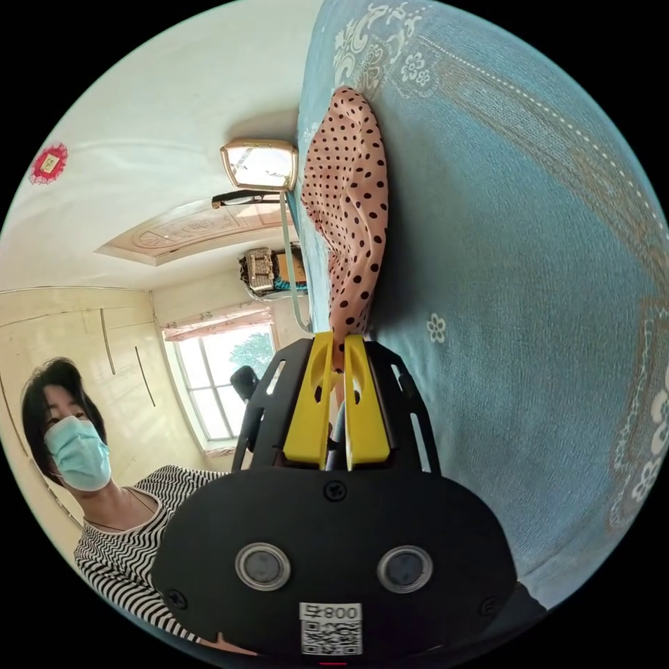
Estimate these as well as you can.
The spot at (184, 326) is at a depth of 350 cm.
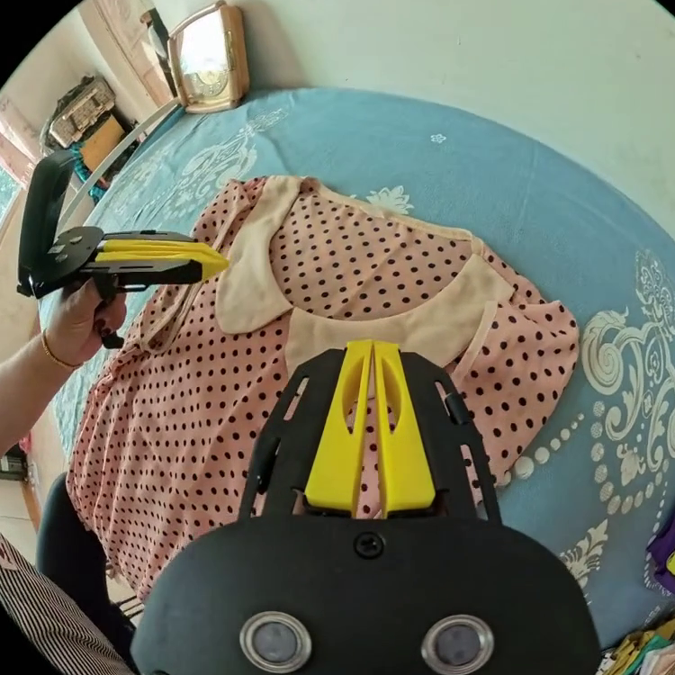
The spot at (346, 132) is at a depth of 42 cm.
